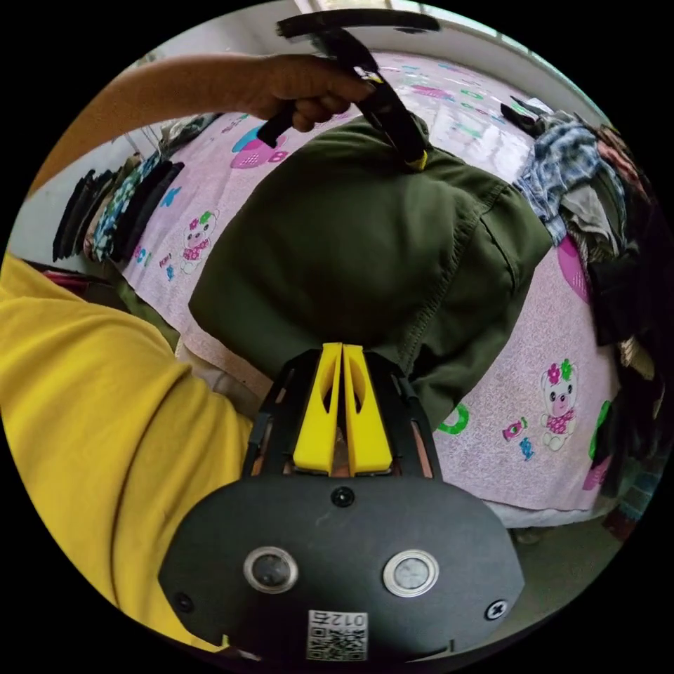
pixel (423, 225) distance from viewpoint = 5.1 in
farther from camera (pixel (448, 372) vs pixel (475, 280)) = Pixel (448, 372)
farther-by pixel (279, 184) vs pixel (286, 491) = 4.1 in
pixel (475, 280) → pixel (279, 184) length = 7.8 in
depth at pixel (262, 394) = 9.8 in
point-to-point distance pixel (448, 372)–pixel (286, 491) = 6.5 in
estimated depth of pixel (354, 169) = 5.3 in
